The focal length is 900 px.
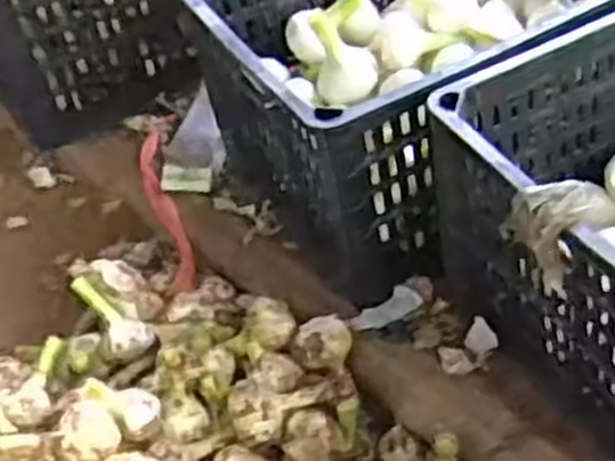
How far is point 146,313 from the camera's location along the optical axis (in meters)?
0.986

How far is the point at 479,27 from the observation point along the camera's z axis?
0.980 metres

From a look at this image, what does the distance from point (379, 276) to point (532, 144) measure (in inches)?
7.86

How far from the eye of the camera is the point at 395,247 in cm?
91.0

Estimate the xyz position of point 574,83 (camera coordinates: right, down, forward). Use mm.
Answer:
(250, -139, 831)

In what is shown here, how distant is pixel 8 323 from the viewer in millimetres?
1165

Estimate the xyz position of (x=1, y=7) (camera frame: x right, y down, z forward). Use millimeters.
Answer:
(-320, -237, 1097)

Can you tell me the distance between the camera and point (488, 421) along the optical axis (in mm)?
823

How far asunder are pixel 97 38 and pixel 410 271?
0.505 m

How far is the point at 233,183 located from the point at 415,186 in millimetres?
306

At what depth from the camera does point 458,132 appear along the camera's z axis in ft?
2.362

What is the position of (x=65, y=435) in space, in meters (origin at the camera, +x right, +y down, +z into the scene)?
(-0.191, 0.168, 0.774)

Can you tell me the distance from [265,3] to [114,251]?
1.288ft

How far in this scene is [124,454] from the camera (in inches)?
29.88

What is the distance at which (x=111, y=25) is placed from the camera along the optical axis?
3.884 ft

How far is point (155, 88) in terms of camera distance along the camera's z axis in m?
1.256

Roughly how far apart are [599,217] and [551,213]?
263 mm
